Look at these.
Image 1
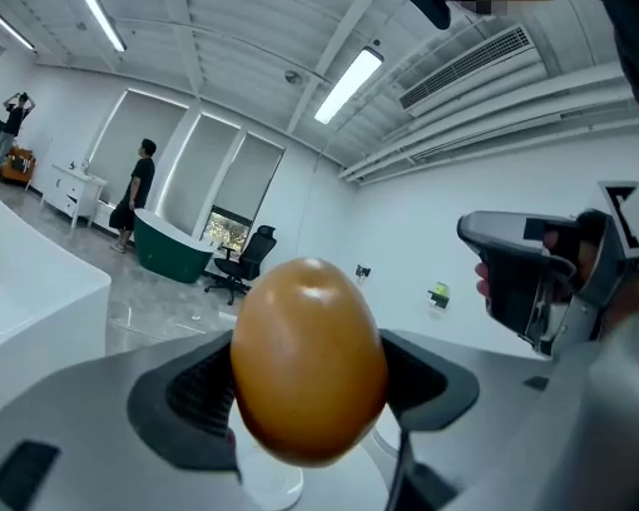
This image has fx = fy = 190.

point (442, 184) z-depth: 1.8 m
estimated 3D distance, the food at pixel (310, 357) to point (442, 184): 2.3 m
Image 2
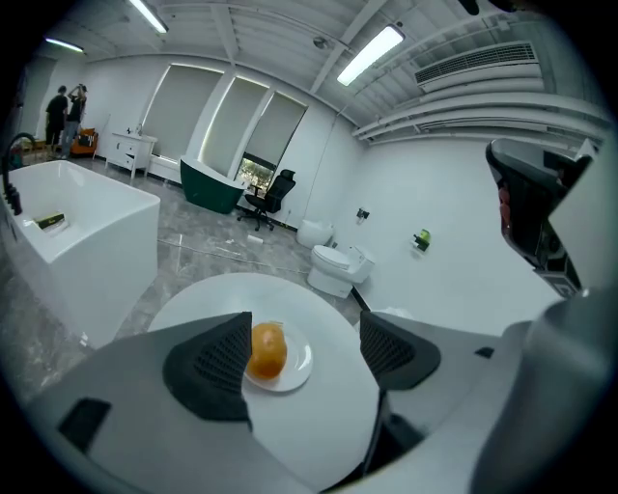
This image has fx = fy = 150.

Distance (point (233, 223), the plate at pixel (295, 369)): 2.3 m
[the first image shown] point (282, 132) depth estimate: 2.6 m
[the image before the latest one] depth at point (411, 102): 1.3 m
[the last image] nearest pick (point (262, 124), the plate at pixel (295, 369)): the plate at pixel (295, 369)
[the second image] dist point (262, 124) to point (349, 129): 1.8 m
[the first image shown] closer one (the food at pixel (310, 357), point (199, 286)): the food at pixel (310, 357)
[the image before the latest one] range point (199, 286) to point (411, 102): 3.2 m
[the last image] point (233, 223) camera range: 2.1 m
